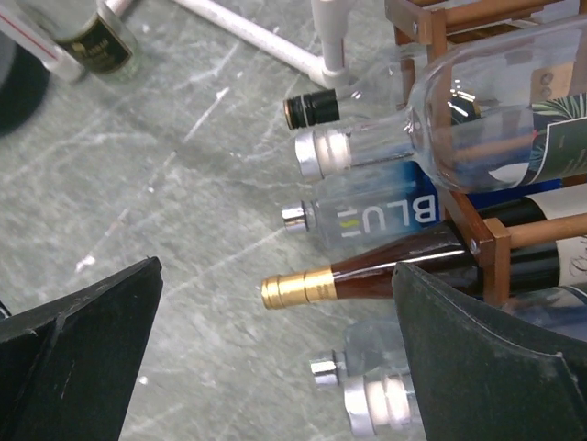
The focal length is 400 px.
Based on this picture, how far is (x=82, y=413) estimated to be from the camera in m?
0.094

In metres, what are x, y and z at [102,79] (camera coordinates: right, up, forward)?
(-0.282, 0.208, 0.580)

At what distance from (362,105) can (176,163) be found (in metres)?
0.295

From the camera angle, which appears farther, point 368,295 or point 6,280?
point 6,280

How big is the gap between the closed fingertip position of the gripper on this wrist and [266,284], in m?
0.192

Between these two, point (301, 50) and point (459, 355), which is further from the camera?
point (301, 50)

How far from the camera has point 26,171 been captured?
1.926ft

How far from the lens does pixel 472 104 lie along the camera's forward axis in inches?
8.67

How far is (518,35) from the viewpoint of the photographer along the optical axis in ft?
0.746

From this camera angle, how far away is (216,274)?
0.500 m

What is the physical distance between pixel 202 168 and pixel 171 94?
0.128 metres

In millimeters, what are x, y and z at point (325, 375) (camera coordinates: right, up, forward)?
(29, -144, 371)

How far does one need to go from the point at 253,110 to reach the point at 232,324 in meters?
0.281

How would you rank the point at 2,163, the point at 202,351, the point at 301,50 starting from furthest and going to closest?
1. the point at 2,163
2. the point at 301,50
3. the point at 202,351

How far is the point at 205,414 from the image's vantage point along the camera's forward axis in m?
0.467

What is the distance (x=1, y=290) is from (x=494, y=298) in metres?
0.620

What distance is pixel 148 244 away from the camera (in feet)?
1.723

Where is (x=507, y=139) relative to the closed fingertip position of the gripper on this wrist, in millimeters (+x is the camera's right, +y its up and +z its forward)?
(123, 62, 65)

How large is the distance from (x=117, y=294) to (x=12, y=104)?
2.054ft

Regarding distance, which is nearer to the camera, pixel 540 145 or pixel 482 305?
pixel 482 305

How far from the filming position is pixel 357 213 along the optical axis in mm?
388

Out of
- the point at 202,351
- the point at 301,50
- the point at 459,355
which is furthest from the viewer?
the point at 301,50

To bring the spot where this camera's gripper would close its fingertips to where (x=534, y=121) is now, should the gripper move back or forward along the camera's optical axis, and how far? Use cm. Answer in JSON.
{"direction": "forward", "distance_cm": 5.7}

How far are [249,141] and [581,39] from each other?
38.2 centimetres

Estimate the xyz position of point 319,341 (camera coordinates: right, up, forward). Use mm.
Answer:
(30, -140, 461)

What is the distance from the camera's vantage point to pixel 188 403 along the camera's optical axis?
0.473 metres

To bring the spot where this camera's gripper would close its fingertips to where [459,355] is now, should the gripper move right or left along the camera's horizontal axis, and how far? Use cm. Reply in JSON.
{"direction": "right", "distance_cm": 4.4}
